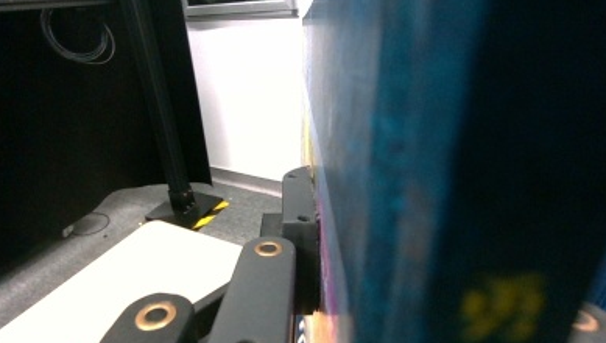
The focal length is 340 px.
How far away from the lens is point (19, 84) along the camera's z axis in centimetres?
121.3

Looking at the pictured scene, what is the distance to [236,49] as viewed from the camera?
159.8 centimetres

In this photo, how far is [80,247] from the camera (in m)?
1.59

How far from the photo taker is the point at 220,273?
57.2 cm

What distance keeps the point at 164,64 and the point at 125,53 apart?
0.18 m

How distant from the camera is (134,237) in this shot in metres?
0.67

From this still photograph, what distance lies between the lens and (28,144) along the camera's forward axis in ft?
4.28

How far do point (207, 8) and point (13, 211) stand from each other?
46.71 inches

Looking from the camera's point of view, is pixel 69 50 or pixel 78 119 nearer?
pixel 69 50

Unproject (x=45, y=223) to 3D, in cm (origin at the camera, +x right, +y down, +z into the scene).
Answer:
(-114.2, 23.2, 146.3)

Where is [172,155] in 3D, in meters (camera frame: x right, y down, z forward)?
(-0.635, -0.079, 1.625)

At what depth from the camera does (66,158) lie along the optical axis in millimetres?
1460

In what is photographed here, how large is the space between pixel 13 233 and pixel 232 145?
1.05 meters

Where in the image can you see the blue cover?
[401, 180]

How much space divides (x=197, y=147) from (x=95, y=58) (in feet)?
1.83

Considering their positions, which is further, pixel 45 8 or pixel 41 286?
pixel 41 286

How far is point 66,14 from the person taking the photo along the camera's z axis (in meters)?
1.27
